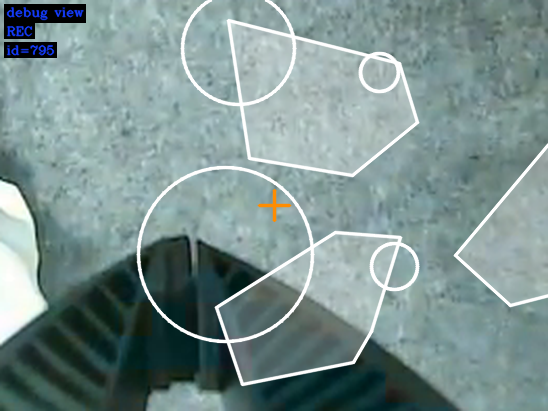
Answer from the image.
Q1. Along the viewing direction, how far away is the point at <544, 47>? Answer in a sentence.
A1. The depth is 24.5 cm.

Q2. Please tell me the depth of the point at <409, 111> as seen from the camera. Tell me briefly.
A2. Somewhere near 25.0 cm.

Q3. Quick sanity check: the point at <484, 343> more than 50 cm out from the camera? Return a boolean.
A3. False

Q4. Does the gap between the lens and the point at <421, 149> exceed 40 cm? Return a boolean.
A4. False

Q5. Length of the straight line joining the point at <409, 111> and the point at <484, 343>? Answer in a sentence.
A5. They're about 6.5 cm apart.

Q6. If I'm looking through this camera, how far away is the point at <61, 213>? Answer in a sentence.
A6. Its depth is about 25.7 cm.

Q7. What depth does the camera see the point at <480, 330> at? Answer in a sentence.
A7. The camera is 25.9 cm from the point at <480, 330>.

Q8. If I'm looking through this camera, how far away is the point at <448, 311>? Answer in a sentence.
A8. Its depth is about 25.8 cm.

